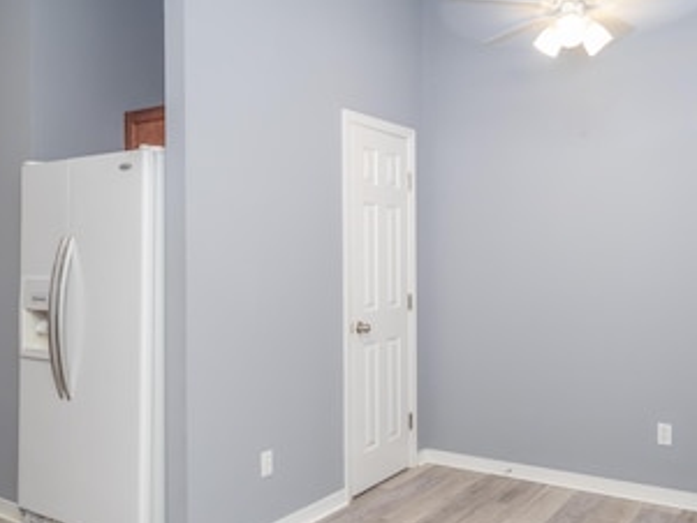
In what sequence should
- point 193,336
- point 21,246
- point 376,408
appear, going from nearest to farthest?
point 193,336
point 21,246
point 376,408

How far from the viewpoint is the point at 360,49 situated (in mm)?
4099

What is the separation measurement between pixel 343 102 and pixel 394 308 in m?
1.25

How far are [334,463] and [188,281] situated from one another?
4.58 ft

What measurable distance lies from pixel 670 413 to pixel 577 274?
92 centimetres

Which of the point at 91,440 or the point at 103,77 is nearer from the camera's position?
the point at 91,440

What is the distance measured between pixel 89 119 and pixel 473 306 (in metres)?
2.44

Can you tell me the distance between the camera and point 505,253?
4387 millimetres

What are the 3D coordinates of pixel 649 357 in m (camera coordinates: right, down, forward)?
(1.66, 0.53, 3.87)

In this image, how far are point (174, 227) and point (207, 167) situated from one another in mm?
288

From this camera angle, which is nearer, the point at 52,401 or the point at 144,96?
the point at 52,401

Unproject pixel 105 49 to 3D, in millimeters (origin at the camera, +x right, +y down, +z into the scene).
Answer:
(-1284, -1108, 4035)

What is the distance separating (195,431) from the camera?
117 inches

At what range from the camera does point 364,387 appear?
408 cm

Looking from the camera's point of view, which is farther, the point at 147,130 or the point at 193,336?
the point at 147,130

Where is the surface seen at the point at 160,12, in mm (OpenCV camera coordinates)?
(-1069, -1413, 4373)

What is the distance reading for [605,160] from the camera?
405 cm

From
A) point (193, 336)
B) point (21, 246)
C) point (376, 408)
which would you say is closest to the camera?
point (193, 336)

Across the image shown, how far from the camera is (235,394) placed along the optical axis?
10.4 ft

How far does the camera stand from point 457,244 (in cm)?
457

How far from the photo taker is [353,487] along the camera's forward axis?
154 inches

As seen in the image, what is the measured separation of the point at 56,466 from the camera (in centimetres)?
328

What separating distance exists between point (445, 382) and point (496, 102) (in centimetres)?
177
